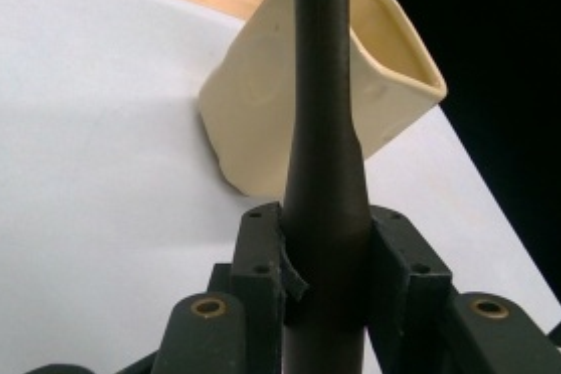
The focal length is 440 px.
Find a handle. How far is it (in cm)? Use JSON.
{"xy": [326, 244], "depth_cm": 9.1}
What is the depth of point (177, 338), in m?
0.065
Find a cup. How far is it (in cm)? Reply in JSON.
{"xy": [262, 105], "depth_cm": 21.8}
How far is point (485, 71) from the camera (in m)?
1.149
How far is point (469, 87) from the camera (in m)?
1.184
